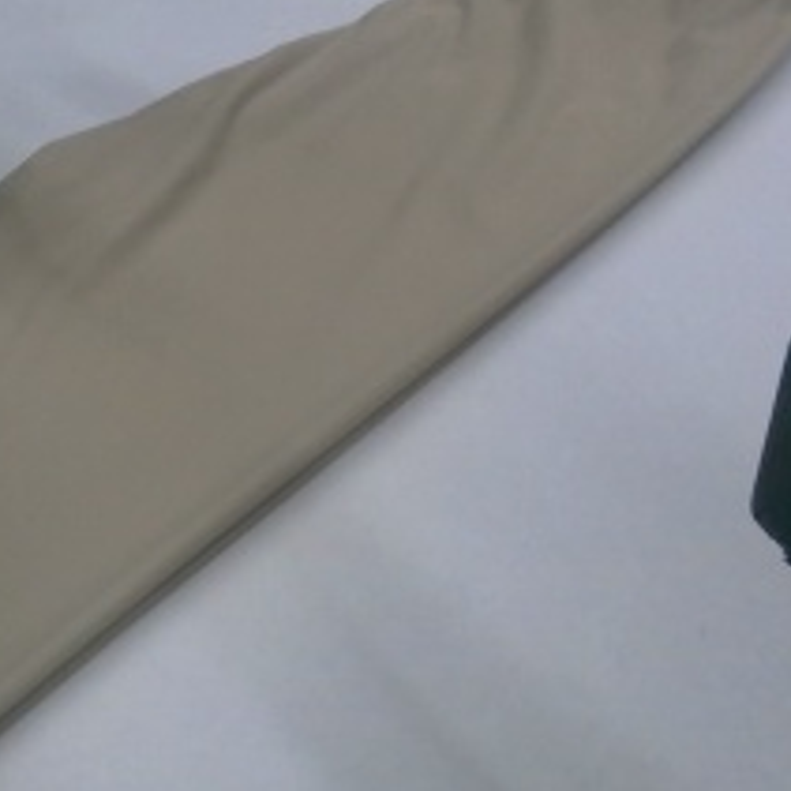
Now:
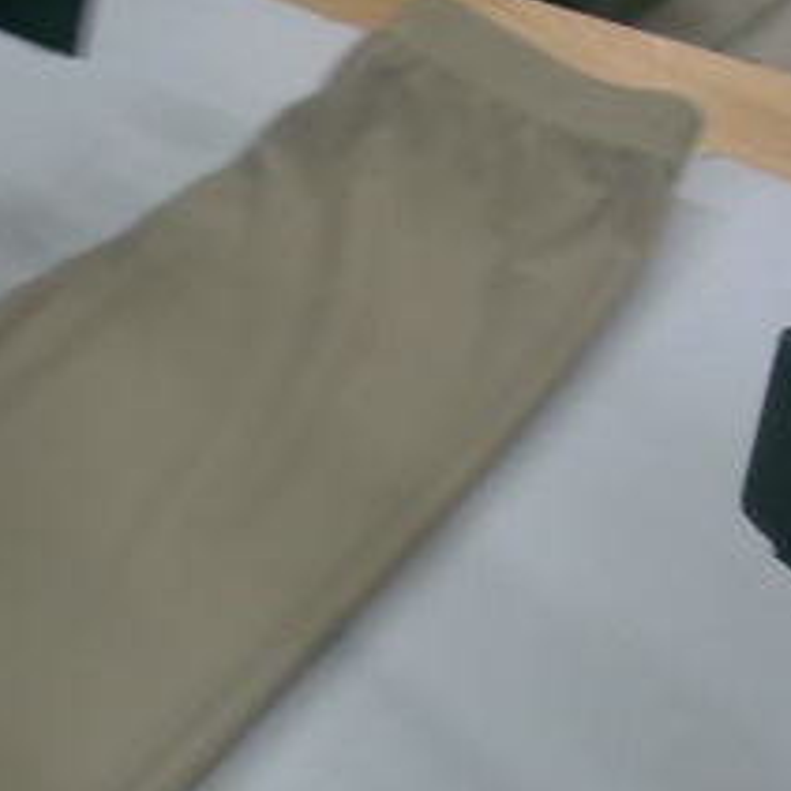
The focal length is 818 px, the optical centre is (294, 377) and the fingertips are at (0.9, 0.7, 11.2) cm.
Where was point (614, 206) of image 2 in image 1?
out of view
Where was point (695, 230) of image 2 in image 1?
out of view
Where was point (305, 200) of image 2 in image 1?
[506, 3]
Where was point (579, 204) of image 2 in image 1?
out of view
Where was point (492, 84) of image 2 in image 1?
out of view
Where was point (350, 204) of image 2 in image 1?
[550, 2]
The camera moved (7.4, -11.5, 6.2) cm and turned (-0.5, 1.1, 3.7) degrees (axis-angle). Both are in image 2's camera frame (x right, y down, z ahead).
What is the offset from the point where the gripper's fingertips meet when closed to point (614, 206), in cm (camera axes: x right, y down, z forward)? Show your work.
Match in image 1: out of view, so can't triangulate
Depth by eye ≈ 27.0 cm
Right of the camera = (x - centre x) × depth / focal length = (614 - 294) × 27.0 / 818 = 10.6 cm
Down from the camera = (y - centre y) × depth / focal length = (206 - 377) × 27.0 / 818 = -5.6 cm
From the fingertips = (right, down, depth) - fingertips = (10.6, -5.6, 27.0) - (0.9, 0.7, 11.2) = (9.7, -6.3, 15.8) cm
Between the fingers? no
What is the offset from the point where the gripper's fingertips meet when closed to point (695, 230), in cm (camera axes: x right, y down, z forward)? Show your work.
Match in image 1: out of view, so can't triangulate
Depth by eye ≈ 27.6 cm
Right of the camera = (x - centre x) × depth / focal length = (695 - 294) × 27.6 / 818 = 13.5 cm
Down from the camera = (y - centre y) × depth / focal length = (230 - 377) × 27.6 / 818 = -5.0 cm
From the fingertips = (right, down, depth) - fingertips = (13.5, -5.0, 27.6) - (0.9, 0.7, 11.2) = (12.6, -5.7, 16.4) cm
Between the fingers? no
